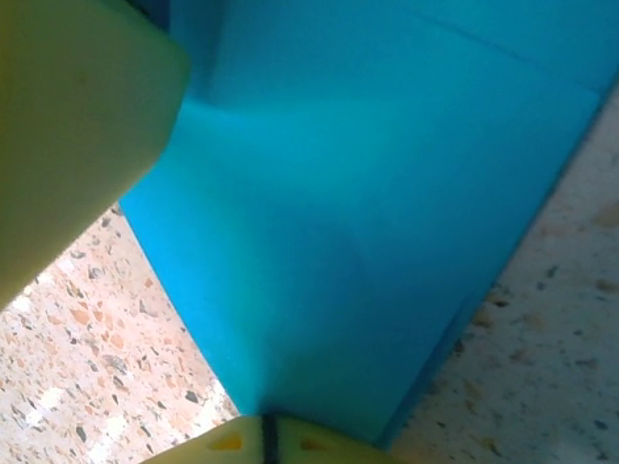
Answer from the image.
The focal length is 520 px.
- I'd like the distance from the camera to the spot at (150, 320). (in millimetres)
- About 96 millimetres.
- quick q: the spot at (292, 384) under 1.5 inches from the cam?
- No.
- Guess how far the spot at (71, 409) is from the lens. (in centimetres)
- About 12.4 centimetres.
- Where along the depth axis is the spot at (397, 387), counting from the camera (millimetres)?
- About 75 millimetres.
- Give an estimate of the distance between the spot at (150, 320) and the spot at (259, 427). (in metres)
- About 0.030 metres.
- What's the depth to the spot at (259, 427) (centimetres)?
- About 8.2 centimetres.
